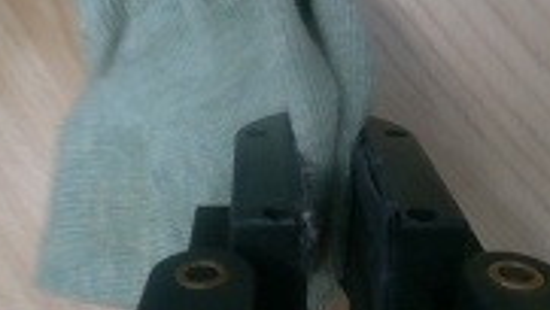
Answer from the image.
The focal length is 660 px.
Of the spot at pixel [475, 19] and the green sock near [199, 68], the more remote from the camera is the spot at pixel [475, 19].
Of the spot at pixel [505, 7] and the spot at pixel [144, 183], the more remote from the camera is the spot at pixel [505, 7].
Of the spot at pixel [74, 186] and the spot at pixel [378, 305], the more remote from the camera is the spot at pixel [74, 186].
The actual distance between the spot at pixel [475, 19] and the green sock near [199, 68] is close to 6 cm.
